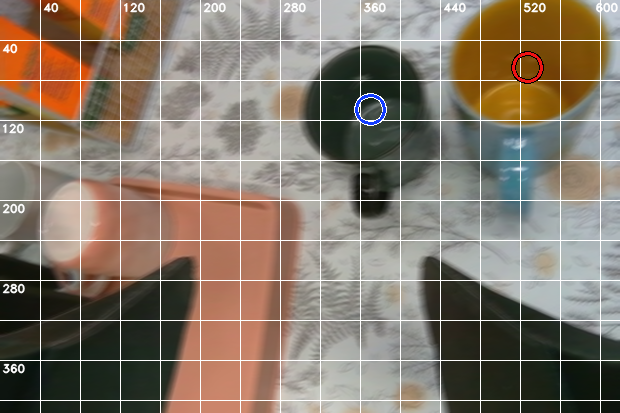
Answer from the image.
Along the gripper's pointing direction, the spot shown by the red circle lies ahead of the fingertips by 20.4 cm.
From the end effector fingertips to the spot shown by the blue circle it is 26.3 cm.
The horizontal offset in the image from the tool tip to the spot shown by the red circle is 16.1 cm to the right.
